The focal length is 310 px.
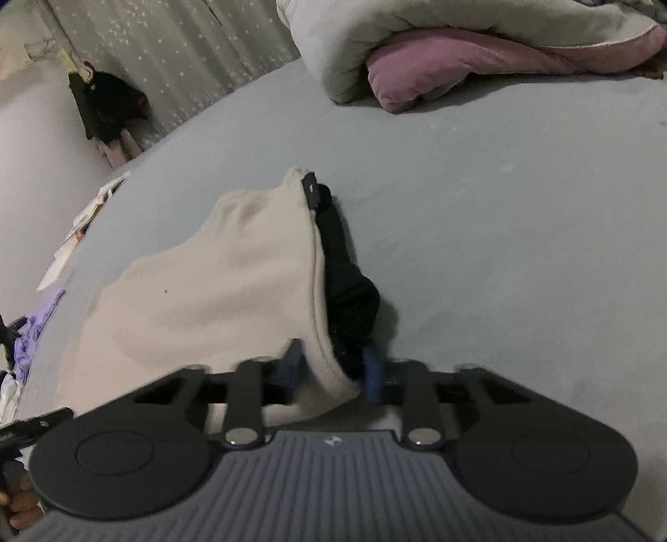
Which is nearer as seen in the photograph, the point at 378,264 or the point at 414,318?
the point at 414,318

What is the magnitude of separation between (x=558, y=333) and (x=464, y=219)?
9.6 centimetres

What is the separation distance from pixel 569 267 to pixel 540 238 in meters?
0.027

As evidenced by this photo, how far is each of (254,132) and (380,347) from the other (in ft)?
1.658

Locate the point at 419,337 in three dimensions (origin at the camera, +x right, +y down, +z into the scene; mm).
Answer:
(43, 33, 152)

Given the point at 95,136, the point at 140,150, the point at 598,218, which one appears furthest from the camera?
the point at 140,150

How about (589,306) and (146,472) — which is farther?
(589,306)

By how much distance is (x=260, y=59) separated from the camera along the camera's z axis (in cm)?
176.9

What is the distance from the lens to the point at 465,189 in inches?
8.06

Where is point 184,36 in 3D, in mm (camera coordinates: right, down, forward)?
(-1079, -1683, 1544)

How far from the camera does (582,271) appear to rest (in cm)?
12.8

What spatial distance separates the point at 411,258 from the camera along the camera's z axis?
0.615 ft

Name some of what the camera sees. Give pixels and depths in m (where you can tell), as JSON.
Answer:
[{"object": "small black tag", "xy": [310, 187], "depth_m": 0.220}, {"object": "purple cloth", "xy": [33, 333]}]

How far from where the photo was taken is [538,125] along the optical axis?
21.3cm

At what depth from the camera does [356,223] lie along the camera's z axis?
0.230 metres

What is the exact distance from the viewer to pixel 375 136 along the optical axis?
314 mm

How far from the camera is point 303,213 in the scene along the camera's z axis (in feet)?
0.677
